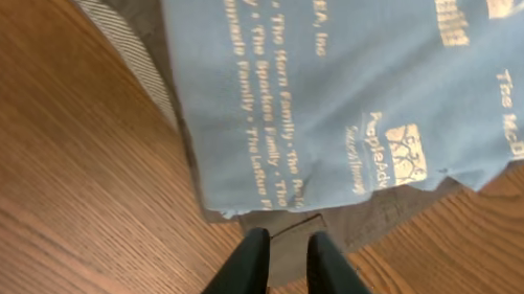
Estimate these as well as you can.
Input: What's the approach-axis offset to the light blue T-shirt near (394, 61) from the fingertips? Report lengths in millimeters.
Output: Roughly 78 mm.
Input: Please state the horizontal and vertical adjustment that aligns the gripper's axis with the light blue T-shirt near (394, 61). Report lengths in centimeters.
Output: Move 4.7 cm to the right and 3.1 cm up.
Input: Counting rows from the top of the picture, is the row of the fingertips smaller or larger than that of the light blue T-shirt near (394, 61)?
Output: The row number is larger for the fingertips.
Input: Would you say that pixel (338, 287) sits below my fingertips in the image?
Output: Yes.
